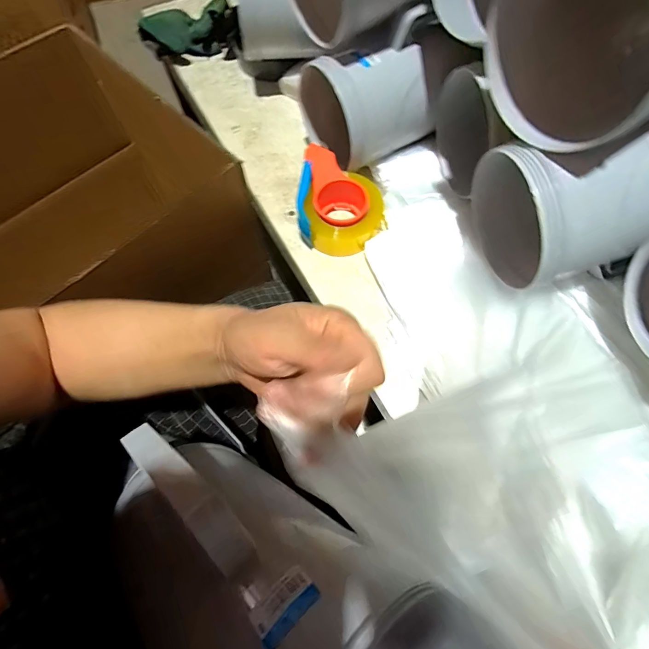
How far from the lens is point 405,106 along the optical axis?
0.517 m

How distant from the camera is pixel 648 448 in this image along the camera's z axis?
37.6cm

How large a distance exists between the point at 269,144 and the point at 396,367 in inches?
18.31

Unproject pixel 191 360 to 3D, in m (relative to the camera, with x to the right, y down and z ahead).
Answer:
(-0.101, 0.027, 0.272)

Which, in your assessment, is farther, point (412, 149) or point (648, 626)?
point (412, 149)

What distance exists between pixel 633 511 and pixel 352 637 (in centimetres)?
34.8

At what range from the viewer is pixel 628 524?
0.350 m

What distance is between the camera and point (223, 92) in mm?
712

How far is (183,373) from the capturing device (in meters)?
0.283

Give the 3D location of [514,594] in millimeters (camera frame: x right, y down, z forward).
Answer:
(116, 164, 218)

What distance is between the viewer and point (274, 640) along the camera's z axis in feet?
0.587

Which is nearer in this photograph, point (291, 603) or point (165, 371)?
point (291, 603)

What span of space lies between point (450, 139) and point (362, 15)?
22.2cm

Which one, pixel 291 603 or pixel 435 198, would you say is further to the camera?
pixel 435 198

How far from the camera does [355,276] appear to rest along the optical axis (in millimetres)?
545

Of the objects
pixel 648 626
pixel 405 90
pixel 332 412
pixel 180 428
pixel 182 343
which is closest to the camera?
pixel 332 412

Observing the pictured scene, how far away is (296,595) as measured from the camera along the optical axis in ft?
0.635

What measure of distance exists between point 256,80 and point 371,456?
77.7cm

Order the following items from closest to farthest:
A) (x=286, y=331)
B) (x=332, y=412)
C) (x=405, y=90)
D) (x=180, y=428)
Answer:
(x=332, y=412)
(x=286, y=331)
(x=180, y=428)
(x=405, y=90)

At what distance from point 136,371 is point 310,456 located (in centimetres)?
17.1

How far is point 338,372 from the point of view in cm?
18.4

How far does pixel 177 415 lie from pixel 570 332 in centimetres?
47.3

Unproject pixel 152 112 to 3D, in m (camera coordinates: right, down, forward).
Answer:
(-0.407, -0.502, 0.848)
